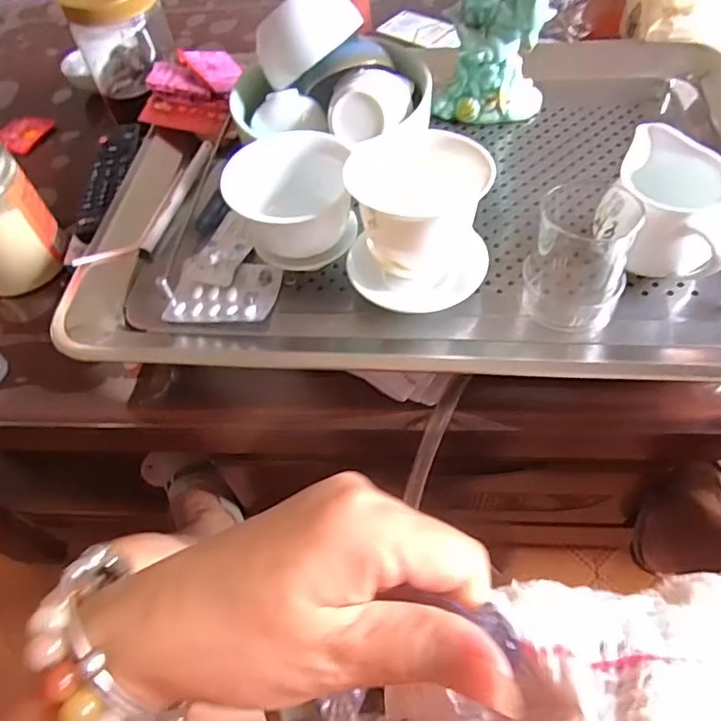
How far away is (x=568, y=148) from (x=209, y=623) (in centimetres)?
47.3

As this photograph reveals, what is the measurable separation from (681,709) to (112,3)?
0.665 metres

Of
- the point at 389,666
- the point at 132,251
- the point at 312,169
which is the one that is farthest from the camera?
the point at 132,251

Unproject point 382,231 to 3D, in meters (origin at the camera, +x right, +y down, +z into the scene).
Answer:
(0.013, -0.080, 0.348)

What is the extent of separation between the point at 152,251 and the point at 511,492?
0.455 meters

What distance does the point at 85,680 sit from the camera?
157 millimetres

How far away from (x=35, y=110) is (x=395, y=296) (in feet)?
1.845

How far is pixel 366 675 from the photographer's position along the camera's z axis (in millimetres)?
159

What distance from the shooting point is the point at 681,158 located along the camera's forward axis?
14.57 inches

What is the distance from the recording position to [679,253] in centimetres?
36.2

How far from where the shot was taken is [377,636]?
0.523 feet

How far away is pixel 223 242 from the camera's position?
0.445m

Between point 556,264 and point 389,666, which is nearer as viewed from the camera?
point 389,666

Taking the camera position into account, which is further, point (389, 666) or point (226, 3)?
point (226, 3)

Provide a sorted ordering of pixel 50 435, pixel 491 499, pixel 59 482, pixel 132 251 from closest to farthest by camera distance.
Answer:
pixel 132 251 < pixel 50 435 < pixel 491 499 < pixel 59 482

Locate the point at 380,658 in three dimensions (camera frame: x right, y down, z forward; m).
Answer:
(0.006, 0.084, 0.158)

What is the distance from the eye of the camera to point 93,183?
0.513 metres

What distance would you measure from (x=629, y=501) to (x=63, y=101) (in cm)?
84.1

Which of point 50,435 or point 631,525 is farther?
point 631,525

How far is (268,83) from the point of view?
471mm

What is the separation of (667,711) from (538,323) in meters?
0.259

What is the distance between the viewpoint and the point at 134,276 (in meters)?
0.445

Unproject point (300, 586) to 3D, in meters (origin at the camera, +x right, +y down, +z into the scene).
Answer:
(-0.017, 0.064, 0.160)
